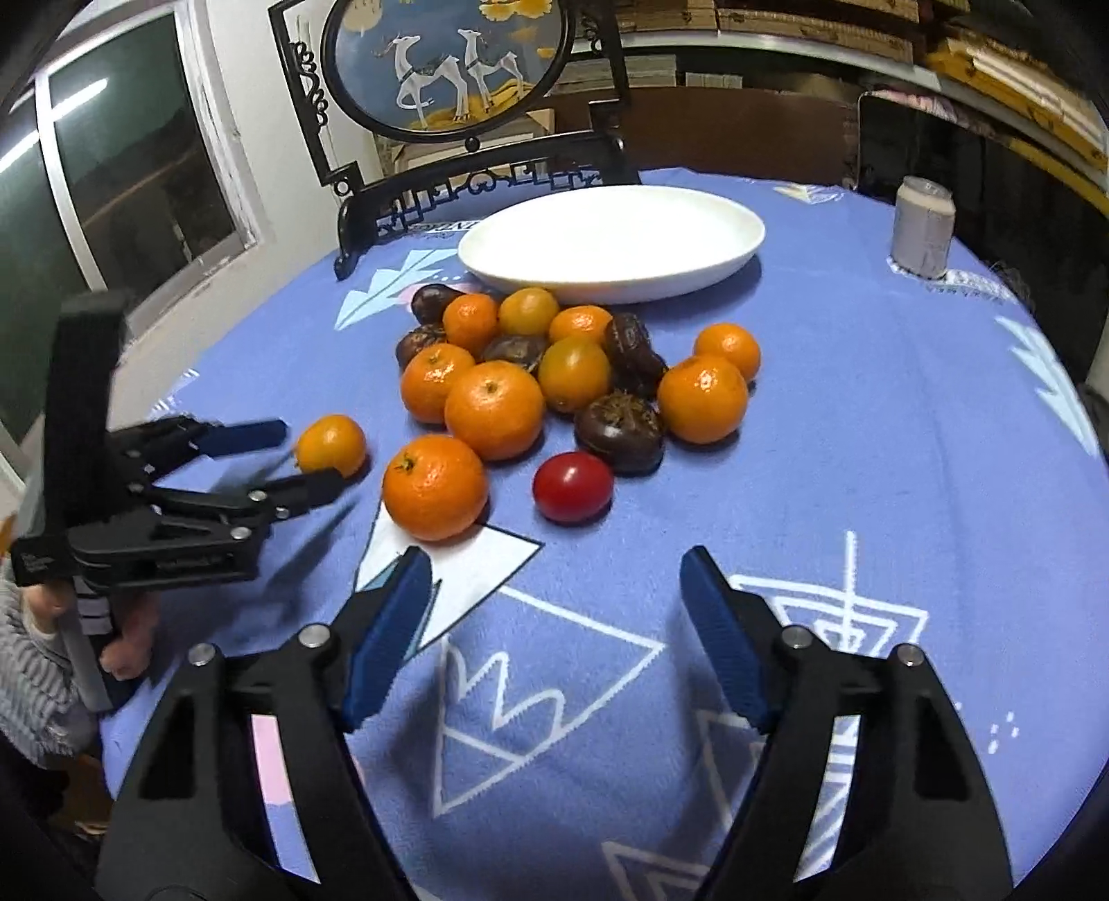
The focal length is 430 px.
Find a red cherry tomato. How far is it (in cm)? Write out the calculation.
Pixel: (572, 489)
Endpoints: (533, 487), (613, 487)
Apparent size = 613 − 533 = 80 px
Actual size ≈ 3.1 cm
Distance from the camera = focal length × actual size / apparent size = 430 × 3.1 / 80 = 16.7 cm
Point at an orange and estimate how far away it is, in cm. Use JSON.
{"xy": [433, 486], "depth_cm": 15.6}
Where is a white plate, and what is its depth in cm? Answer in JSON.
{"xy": [622, 242], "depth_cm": 35.1}
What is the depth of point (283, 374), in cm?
31.0
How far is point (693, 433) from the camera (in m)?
0.175
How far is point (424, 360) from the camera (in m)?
0.216
